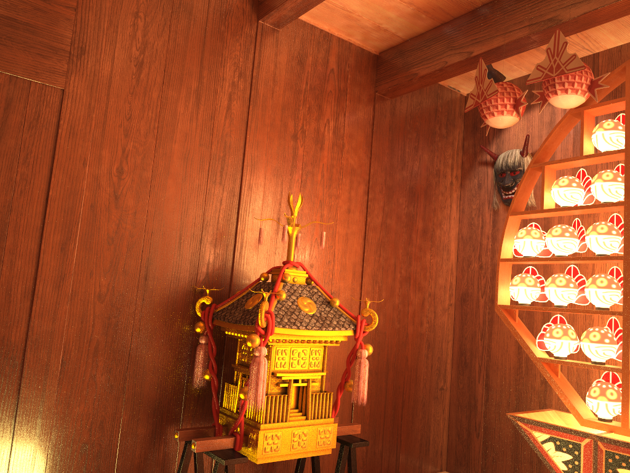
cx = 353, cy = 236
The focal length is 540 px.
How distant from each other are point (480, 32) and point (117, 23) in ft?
5.45

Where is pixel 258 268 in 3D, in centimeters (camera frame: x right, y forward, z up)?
(-47, 267, -16)

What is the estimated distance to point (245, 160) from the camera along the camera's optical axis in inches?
104

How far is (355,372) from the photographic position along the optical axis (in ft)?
7.60

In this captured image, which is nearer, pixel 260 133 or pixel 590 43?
pixel 260 133

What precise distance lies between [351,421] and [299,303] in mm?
1064

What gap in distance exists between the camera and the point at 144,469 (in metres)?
2.28

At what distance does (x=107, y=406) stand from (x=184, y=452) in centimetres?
36

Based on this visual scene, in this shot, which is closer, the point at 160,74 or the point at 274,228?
the point at 160,74

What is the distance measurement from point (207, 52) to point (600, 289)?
203 cm

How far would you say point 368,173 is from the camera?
10.4 feet

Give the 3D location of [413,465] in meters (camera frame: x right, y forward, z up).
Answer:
(0.37, 3.28, -1.38)

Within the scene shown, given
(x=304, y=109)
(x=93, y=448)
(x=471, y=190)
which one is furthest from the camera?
(x=471, y=190)

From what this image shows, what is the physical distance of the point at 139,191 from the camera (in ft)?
7.64

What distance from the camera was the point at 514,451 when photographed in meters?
3.11

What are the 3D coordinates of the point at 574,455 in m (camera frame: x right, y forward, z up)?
(0.85, 2.08, -0.84)

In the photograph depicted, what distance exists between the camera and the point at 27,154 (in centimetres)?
207

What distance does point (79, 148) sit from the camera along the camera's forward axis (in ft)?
7.14

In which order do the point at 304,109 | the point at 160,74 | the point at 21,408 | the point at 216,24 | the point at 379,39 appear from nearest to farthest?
the point at 21,408 → the point at 160,74 → the point at 216,24 → the point at 304,109 → the point at 379,39

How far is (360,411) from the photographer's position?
3028 millimetres

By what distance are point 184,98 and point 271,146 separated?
49 cm

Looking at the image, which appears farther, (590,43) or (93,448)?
(590,43)

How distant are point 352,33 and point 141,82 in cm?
123
